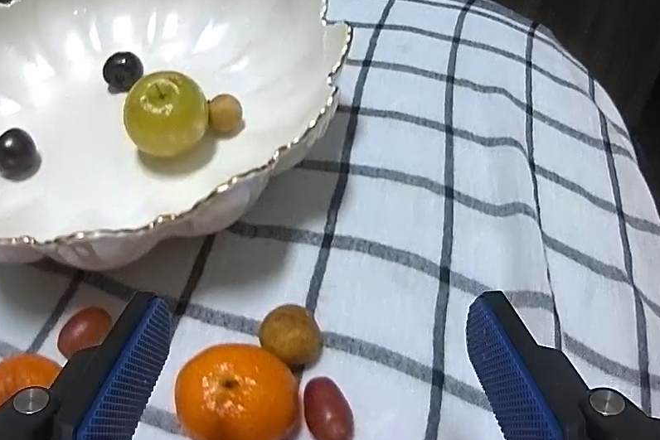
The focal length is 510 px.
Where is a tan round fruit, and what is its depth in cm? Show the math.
Position in the image: (290, 333)
Edges: (267, 314), (319, 353)
Size in the image = sqrt((319 - 267)^2 + (353 - 314)^2) = 65 px
Actual size ≈ 2.7 cm
Depth = focal length * actual size / size in the image = 510 * 2.7 / 65 = 21.2 cm
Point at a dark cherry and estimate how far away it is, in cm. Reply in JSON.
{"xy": [13, 153], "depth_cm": 26.5}
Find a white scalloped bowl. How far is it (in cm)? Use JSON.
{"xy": [22, 64], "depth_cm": 33.4}
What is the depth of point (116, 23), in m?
0.371
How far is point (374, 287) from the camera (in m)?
0.234
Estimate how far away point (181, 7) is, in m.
0.377
